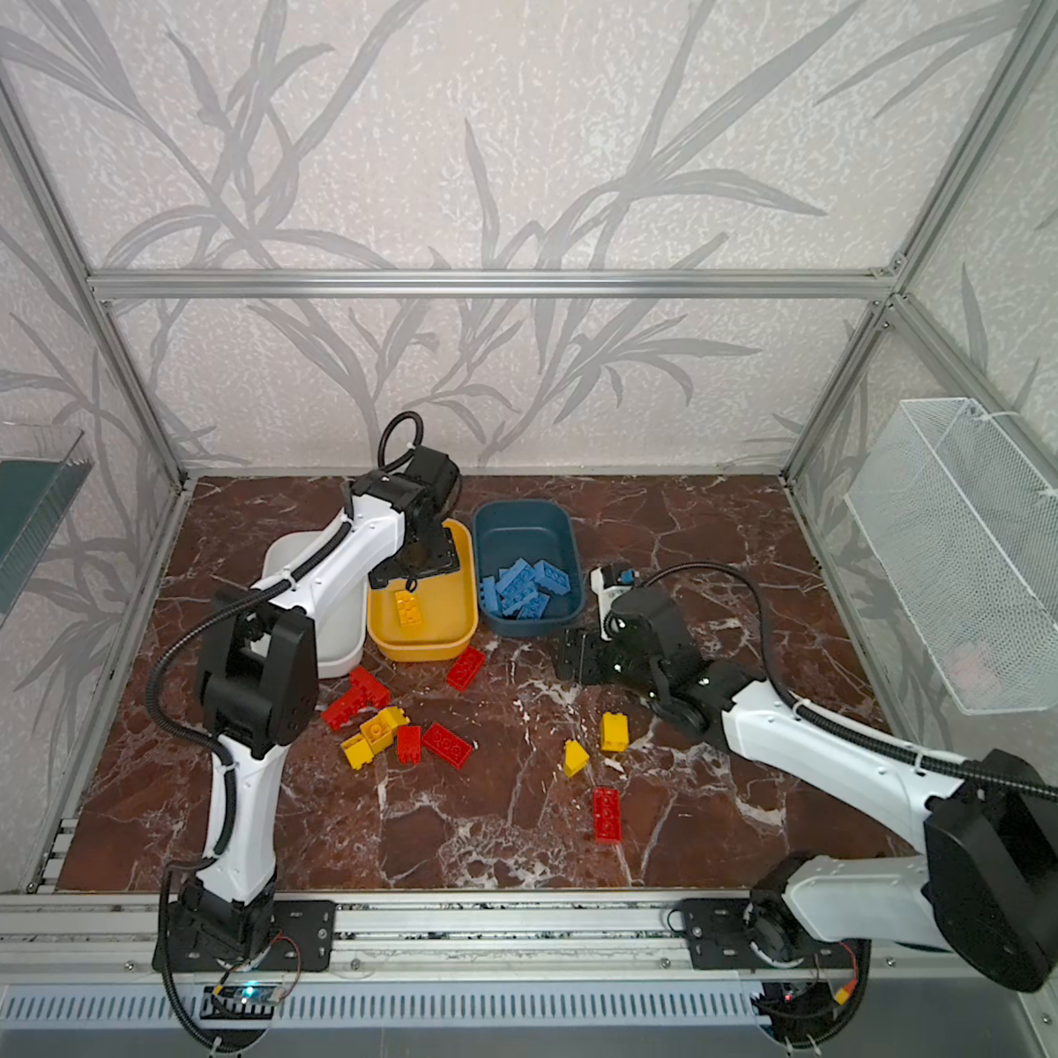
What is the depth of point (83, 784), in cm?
89.0
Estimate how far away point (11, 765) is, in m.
0.829
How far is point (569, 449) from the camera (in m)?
1.241
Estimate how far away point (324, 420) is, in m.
1.185
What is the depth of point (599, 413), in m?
1.176
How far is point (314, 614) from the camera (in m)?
0.559
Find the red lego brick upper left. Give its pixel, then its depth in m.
(366, 691), 0.919 m
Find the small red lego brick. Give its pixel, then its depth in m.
(410, 742), 0.876 m
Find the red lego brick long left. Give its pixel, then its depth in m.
(340, 712), 0.903 m
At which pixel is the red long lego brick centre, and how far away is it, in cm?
(439, 739), 88.9 cm
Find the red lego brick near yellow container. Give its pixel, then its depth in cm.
(472, 660), 96.1 cm
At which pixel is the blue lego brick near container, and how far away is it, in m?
(544, 573), 1.016 m
